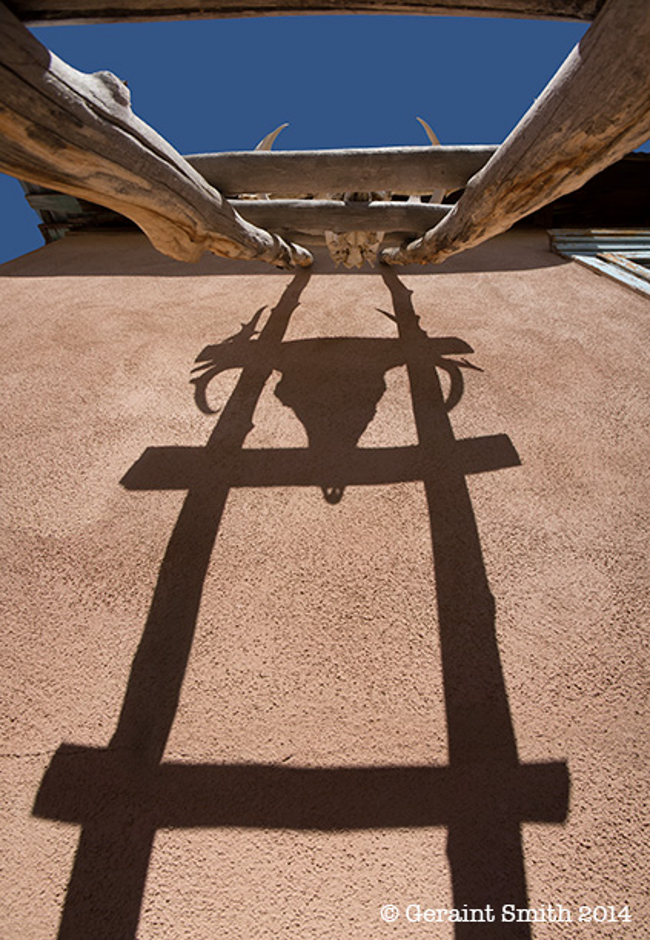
**Question:** Depth of the wooden beam located at (x=344, y=171) from the viewer, in meters?
**Answer:** 1.36

